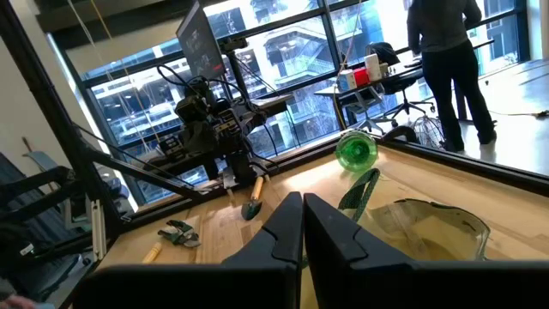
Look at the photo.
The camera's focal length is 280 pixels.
closer one? point 87,14 / point 449,56

point 449,56

Depth estimate for point 95,86, please. Measure in m.

3.36m

What's the camera depth reading for point 262,240? Measure in m.

0.07m

How far from the camera would you say point 52,45 is? Measure in m.

3.06m

